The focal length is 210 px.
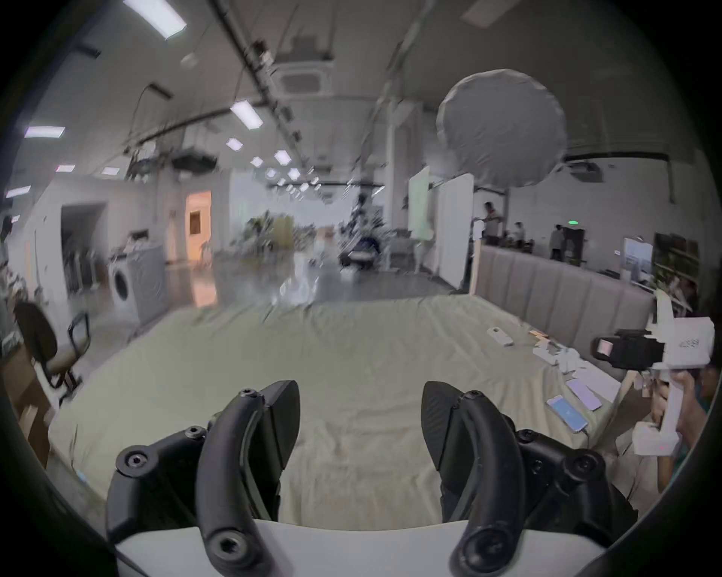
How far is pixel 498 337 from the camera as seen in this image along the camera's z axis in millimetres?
789

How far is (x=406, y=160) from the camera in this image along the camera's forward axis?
5485 mm

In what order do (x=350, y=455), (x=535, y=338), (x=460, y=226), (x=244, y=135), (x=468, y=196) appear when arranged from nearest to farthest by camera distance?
(x=350, y=455), (x=535, y=338), (x=468, y=196), (x=460, y=226), (x=244, y=135)

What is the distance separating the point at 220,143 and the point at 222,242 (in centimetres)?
351.2

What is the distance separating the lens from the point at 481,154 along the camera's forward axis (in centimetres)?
107.1

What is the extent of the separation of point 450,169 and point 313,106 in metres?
4.943

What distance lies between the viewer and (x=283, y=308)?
1110mm

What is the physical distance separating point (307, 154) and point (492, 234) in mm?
6809

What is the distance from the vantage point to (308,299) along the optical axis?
2.737 meters

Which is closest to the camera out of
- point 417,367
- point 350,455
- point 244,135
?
point 350,455

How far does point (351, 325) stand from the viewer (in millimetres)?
939

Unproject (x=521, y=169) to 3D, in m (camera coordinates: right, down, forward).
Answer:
(1.032, -0.776, 0.986)

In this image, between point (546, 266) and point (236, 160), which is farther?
point (236, 160)

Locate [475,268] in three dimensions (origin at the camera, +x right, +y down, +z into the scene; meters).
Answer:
(0.771, -0.143, 1.319)

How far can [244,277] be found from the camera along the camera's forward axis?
387.0cm

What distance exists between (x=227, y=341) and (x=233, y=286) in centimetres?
310.9

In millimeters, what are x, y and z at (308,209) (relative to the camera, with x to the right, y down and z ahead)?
(-1848, -2781, 6962)

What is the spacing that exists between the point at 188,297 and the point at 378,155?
277.77 inches

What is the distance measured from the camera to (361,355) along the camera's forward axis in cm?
72.1

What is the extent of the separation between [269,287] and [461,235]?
3088 mm

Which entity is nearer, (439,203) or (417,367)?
(417,367)

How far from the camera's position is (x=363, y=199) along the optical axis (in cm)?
407.6

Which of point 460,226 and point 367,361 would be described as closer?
point 367,361
